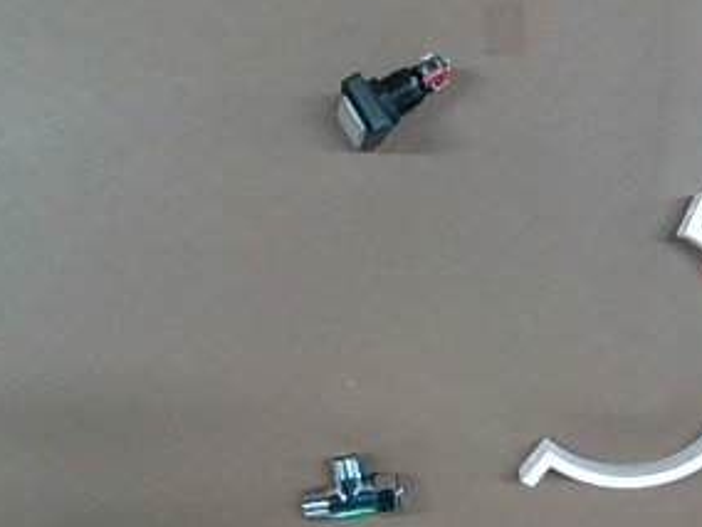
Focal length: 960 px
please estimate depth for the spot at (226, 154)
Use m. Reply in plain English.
The distance between the lens and the spot at (226, 154) is 0.576 metres.
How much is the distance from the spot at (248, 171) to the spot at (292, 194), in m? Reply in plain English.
A string stretched from the spot at (248, 171) to the spot at (292, 194) would measure 0.029 metres.
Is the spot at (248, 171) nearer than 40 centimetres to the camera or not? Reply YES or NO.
NO
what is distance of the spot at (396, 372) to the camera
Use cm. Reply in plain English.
Along the camera's viewing axis, the spot at (396, 372) is 56.7 centimetres out.
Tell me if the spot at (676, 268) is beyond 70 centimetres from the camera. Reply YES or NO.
NO
